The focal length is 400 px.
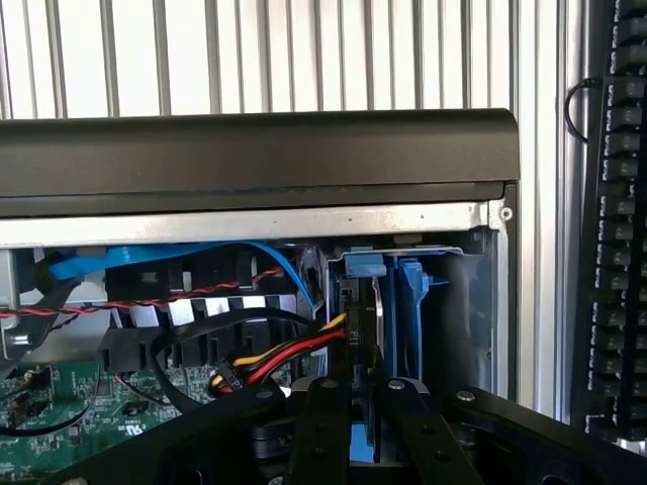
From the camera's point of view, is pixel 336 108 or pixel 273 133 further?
pixel 336 108

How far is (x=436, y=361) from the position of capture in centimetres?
23.3

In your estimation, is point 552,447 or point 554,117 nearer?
point 552,447

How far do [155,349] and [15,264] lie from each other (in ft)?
0.295

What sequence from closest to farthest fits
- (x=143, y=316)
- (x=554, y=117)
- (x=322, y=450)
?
(x=322, y=450), (x=143, y=316), (x=554, y=117)

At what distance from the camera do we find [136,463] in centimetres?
7.4

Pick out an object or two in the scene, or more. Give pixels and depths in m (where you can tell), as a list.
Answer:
- disk (370,320): 0.172 m
- open computer case (254,153): 0.145 m
- blue ribbon cable (182,252)

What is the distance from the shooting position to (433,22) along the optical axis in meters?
0.313

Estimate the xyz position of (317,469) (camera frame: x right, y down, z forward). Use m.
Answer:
(-0.001, 0.039, 0.069)

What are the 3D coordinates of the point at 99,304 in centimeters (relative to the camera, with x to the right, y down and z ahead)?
(-12.3, 3.2, 21.7)

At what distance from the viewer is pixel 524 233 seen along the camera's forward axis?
0.331m

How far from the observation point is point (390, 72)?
0.315 meters

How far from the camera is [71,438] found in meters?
0.299

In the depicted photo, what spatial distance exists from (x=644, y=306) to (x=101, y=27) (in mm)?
472

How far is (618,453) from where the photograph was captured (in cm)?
7.7

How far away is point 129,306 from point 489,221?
7.21 inches

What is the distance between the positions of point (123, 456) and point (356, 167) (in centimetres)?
11.2

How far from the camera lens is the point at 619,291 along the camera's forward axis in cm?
30.6
